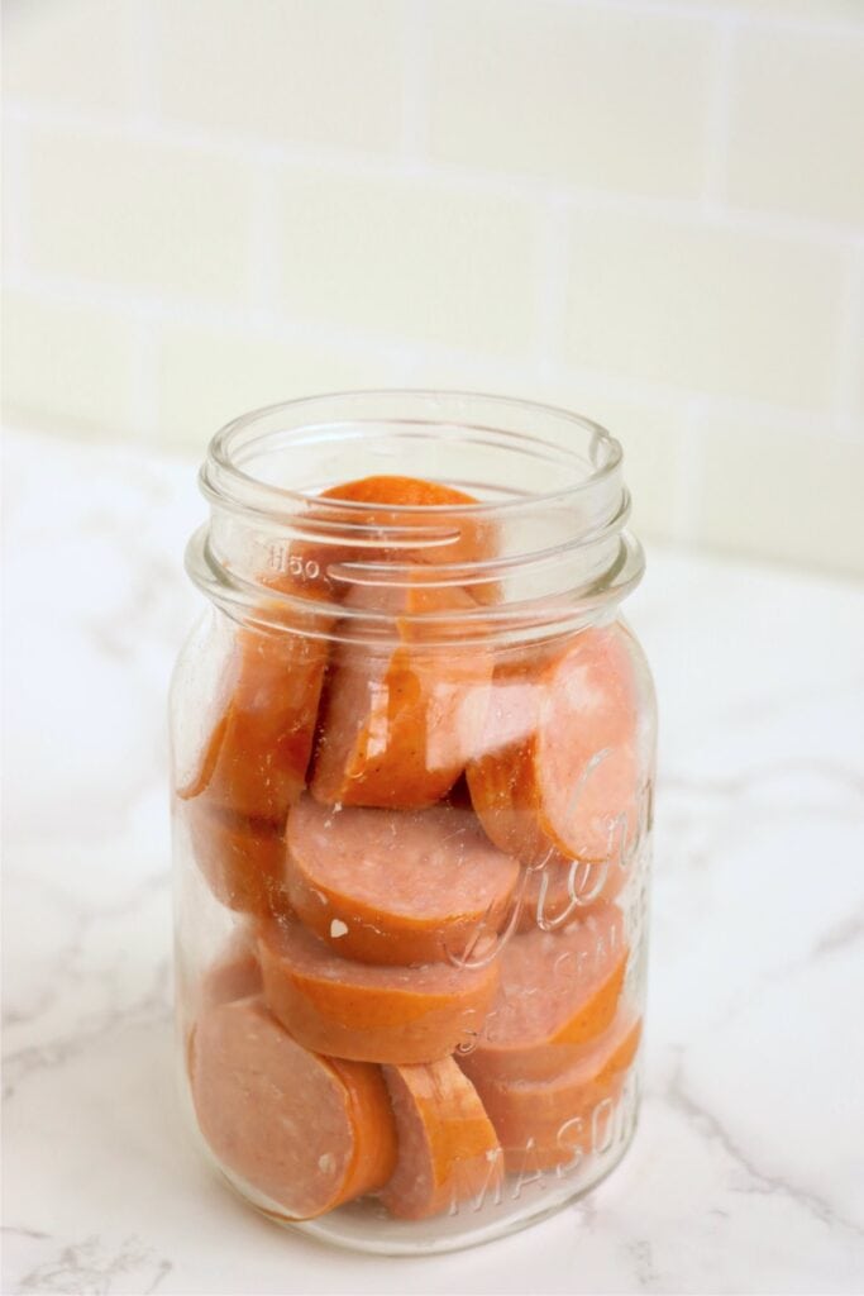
grip width for the glass jar near (411, 819): 3.8 inches
distance between the sliced sausage near (370, 997) and the jar neck near (409, 543): 3.5 inches
the jar neck near (409, 543) length estimate: 3.3 inches
object length the sliced sausage near (370, 997): 1.7 inches
physical length of the glass jar near (411, 819): 6.8 inches
